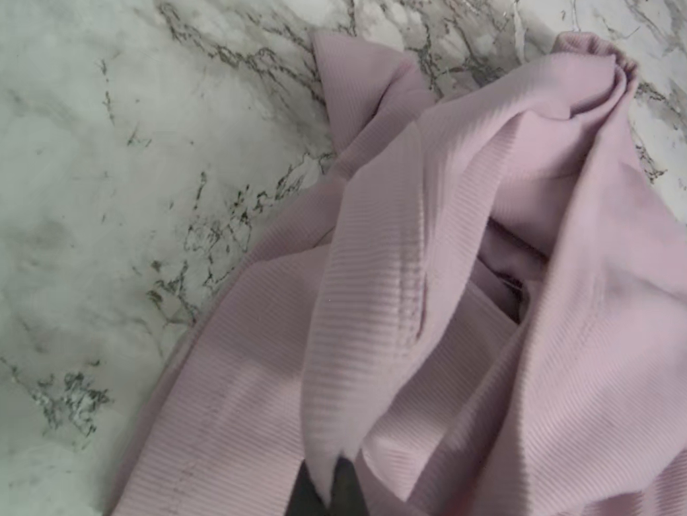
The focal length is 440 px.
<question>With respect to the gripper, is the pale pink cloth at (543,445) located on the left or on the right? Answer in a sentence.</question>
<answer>In the photo, the pale pink cloth at (543,445) is found to the right of the gripper.</answer>
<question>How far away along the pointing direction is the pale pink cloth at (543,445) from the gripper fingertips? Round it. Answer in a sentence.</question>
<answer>Looking down the gripper's axis, the fingertips are behind the pale pink cloth at (543,445) by 3 cm.</answer>
